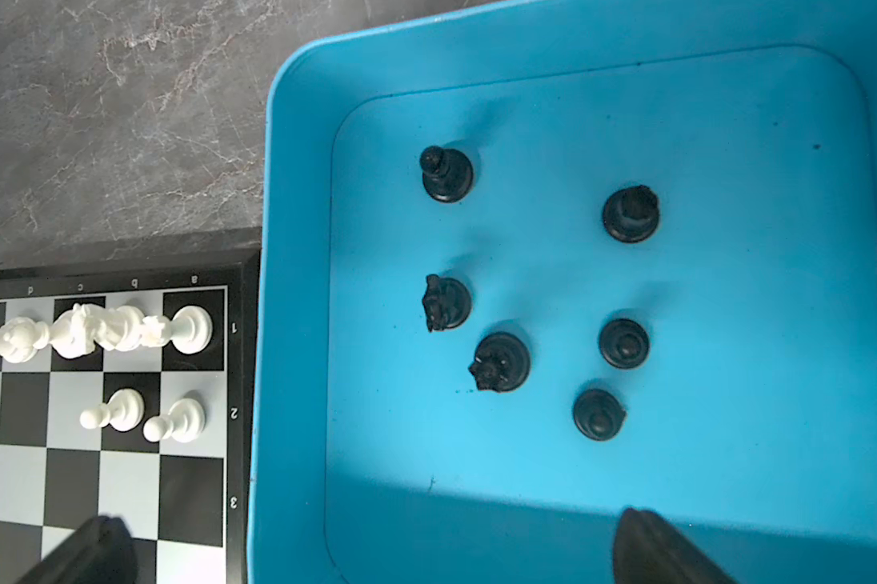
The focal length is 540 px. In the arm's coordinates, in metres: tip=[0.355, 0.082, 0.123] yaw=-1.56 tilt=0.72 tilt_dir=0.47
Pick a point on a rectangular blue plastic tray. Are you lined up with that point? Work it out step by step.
Rectangular blue plastic tray: pixel (785, 87)
Going straight down, the gripper lands at: (473, 428)
Offset right in the image ≈ 0.106 m
Offset up in the image ≈ 0.106 m
Image right, in the arm's axes = (cos(yaw), sin(yaw)) = (cos(-1.56), sin(-1.56)) = (0.011, -1.000)
Image up, in the arm's axes = (-sin(yaw), cos(yaw)) = (1.000, 0.011)
Move = offset right × image right + offset up × image up = 0.106 × (0.011, -1.000) + 0.106 × (1.000, 0.011) = (0.107, -0.105) m
Target = tip + move = (0.355, 0.082) + (0.107, -0.105) = (0.462, -0.023) m
Length of the move = √(0.107² + (-0.105)²) = 0.150 m
Lined up (within 0.02 m)? 0.150 ≥ 0.02, so no
